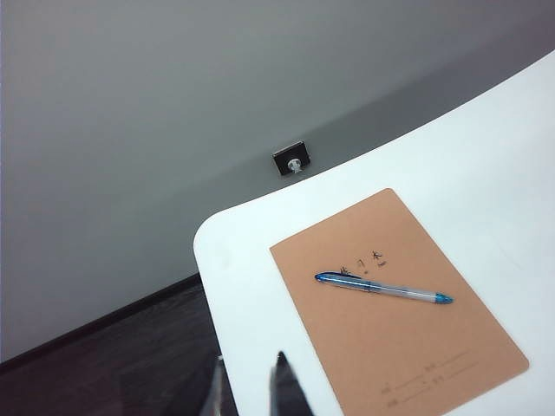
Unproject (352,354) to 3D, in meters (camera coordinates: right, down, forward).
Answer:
(0.072, 0.154, 0.420)

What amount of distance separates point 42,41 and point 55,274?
0.69 meters

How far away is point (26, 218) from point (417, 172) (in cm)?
86.4

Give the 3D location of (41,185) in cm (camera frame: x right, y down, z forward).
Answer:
(-52.6, -5.0, 85.5)

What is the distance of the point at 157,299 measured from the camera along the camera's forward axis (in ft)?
4.47

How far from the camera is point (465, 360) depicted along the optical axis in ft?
1.28

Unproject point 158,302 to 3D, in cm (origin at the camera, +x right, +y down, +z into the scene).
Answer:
(-44.1, 32.7, 137.4)

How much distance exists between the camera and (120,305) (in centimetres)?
132.5

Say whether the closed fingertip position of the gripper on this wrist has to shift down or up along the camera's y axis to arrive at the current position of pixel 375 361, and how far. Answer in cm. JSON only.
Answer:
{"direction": "down", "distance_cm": 12.0}

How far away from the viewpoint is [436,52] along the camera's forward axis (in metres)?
0.93

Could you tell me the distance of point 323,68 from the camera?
862 mm

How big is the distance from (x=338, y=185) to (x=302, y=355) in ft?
0.78

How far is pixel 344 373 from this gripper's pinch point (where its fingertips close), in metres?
0.35

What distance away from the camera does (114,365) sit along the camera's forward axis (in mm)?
1291

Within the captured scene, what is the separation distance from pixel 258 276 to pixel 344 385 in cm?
16.7

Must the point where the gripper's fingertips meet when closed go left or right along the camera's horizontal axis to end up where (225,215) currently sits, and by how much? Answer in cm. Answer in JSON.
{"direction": "left", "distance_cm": 7.9}

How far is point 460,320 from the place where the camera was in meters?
0.41

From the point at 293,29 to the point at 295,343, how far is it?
599 millimetres

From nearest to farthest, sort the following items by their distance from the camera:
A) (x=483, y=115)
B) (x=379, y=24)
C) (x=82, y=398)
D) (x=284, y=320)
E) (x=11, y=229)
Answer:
(x=284, y=320) → (x=483, y=115) → (x=379, y=24) → (x=11, y=229) → (x=82, y=398)

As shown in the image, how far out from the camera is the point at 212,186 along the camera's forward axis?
1.03 metres

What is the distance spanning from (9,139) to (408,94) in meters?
0.89

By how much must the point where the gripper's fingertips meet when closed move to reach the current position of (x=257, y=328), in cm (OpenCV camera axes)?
(-2.4, 10.4, 37.4)

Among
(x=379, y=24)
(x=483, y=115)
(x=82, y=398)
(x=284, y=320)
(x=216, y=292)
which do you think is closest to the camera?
(x=284, y=320)

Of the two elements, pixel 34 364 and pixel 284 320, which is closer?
pixel 284 320

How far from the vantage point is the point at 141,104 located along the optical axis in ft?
2.58

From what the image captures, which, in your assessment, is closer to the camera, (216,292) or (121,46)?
(216,292)

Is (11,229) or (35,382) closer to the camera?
(11,229)
